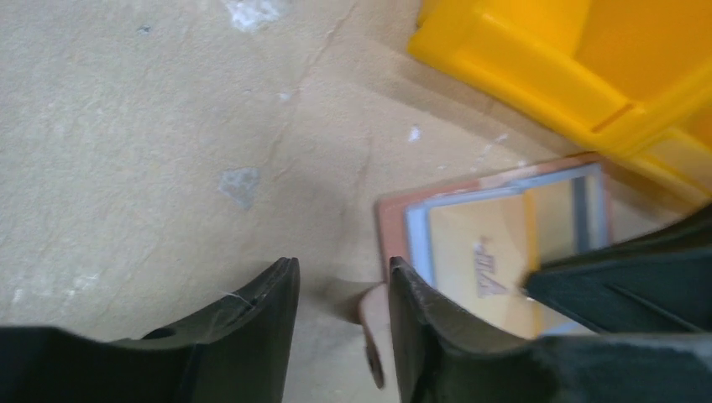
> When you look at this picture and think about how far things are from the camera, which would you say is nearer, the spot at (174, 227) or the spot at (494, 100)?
the spot at (174, 227)
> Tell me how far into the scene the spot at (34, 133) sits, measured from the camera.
4.8 inches
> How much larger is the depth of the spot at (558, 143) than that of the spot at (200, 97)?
2.8 inches
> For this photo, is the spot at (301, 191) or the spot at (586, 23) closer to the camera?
the spot at (301, 191)
